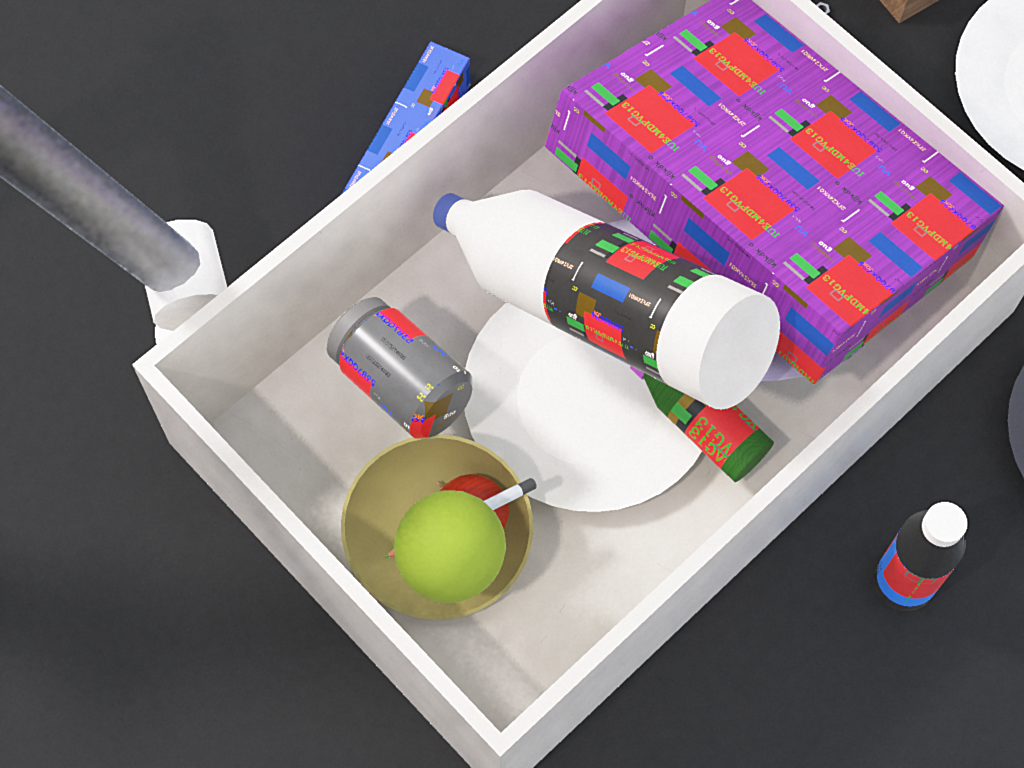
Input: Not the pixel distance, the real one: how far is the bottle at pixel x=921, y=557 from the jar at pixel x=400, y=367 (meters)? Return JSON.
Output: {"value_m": 0.41}
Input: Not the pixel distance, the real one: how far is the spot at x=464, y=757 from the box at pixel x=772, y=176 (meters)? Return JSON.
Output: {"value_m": 0.51}
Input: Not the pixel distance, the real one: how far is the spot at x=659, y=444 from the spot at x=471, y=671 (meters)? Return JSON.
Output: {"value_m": 0.24}
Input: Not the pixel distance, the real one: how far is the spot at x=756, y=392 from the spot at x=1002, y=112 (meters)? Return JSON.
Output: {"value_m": 0.35}
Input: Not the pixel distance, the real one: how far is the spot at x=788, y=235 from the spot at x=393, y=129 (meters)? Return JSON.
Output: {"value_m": 0.38}
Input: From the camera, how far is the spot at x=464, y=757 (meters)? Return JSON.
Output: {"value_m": 1.47}
